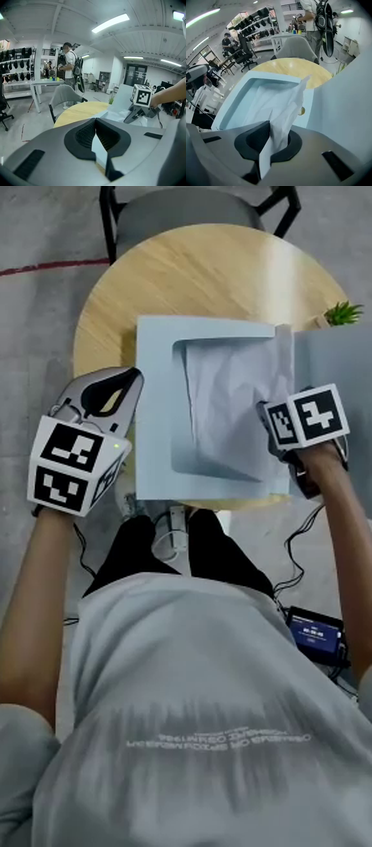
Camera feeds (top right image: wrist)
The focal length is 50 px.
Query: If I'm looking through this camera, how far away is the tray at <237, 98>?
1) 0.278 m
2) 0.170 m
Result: 2
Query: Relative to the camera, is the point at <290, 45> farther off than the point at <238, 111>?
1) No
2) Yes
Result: 2
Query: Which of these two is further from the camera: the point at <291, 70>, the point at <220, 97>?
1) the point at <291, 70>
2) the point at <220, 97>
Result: 2
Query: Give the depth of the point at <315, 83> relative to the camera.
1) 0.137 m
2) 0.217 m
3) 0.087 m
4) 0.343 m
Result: 2
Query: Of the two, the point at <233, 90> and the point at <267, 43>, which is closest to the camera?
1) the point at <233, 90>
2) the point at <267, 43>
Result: 1
